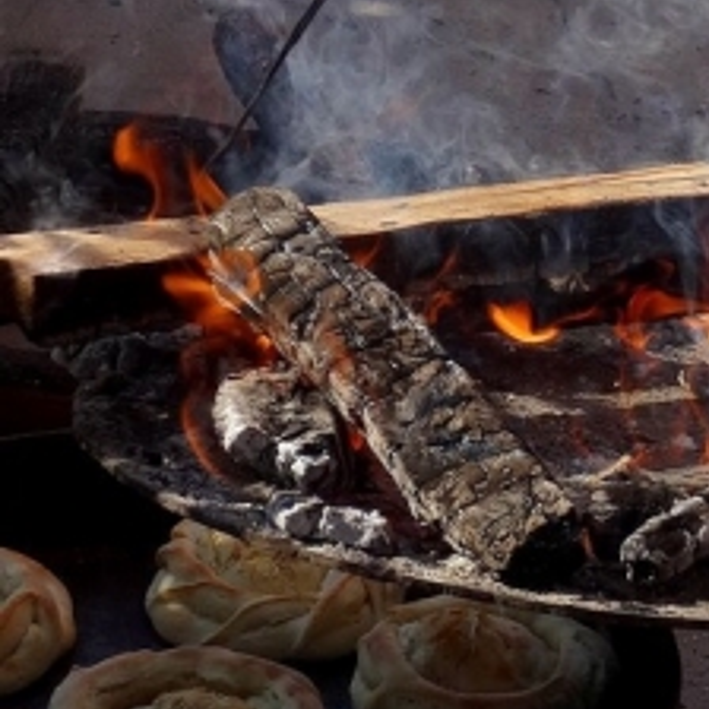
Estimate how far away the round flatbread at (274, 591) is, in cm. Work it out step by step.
Edges: (161, 546), (396, 602)
True size ≈ 35.3 cm
Size in pixels = √((396 − 161)² + (602 − 546)²) = 242 px
Focal length ≈ 2180 px
Depth = focal length × true size / size in pixels = 2180 × 35.3 / 242 = 318.0 cm
